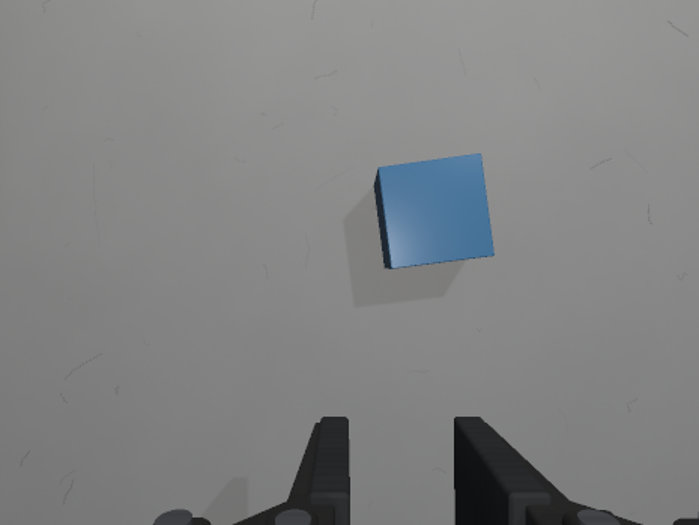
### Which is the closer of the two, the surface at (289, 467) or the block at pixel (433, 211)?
The block at pixel (433, 211).

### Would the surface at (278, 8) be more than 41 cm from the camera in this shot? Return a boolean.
False

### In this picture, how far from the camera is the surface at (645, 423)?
Approximately 20.6 cm.

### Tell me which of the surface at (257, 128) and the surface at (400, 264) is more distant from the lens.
The surface at (257, 128).

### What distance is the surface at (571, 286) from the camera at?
Approximately 20.7 cm.

